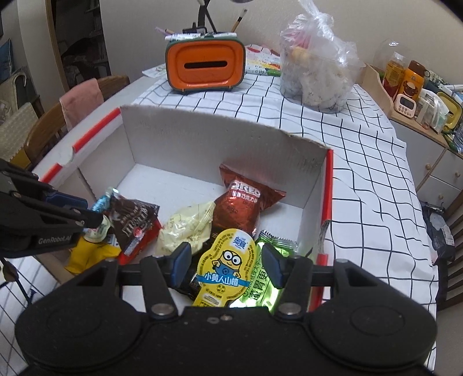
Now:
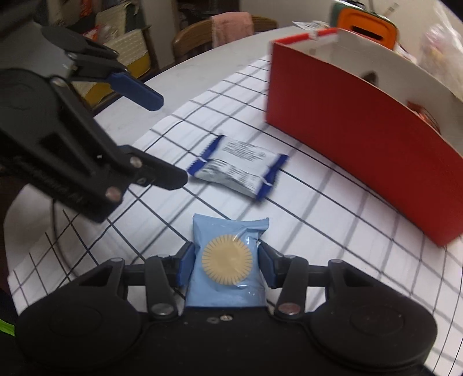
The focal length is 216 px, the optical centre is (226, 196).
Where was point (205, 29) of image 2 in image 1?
[55, 116]
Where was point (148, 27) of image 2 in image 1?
[38, 97]
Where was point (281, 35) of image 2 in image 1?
[117, 102]
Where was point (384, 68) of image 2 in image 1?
[180, 135]
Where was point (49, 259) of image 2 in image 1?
out of view
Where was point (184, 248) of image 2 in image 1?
on the gripper
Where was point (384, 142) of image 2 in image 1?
hidden
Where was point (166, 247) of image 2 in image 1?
out of view
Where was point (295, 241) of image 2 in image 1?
out of view
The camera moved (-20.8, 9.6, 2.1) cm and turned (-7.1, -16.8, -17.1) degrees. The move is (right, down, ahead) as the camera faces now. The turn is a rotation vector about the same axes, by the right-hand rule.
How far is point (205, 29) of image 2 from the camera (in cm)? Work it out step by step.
In image 1: (55, 116)
Lens distortion: too large to triangulate
Depth by eye ~ 52.7 cm
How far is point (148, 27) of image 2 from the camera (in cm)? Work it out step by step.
In image 1: (38, 97)
Lens distortion: too large to triangulate
Depth by eye ~ 132.5 cm
